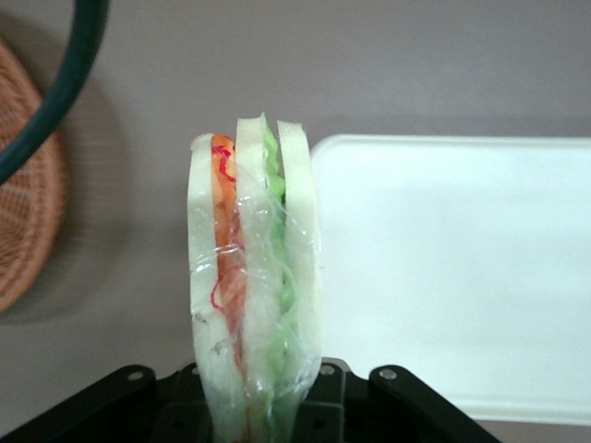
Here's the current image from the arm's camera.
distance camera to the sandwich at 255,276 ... 109 mm.
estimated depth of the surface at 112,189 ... 333 mm.
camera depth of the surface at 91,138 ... 326 mm.
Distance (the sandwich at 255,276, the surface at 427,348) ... 289 mm.
